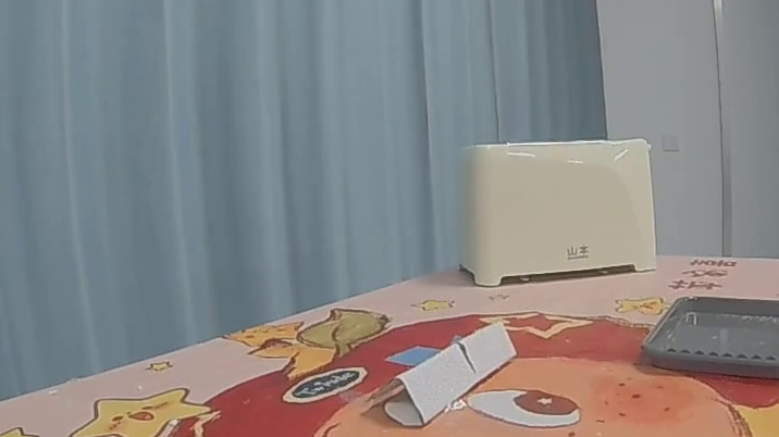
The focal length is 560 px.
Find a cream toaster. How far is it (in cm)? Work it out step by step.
Pixel: (548, 210)
Edges: (464, 215), (653, 208)
Size in pixels = sqrt((653 - 464)**2 + (215 - 208)**2) = 189 px
Real size ~ 23.1 cm
Depth = focal length * real size / size in pixels = 560 * 23.1 / 189 = 68.4 cm
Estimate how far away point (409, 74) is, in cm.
151.4
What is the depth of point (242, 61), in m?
1.054
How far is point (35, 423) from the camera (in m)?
0.284
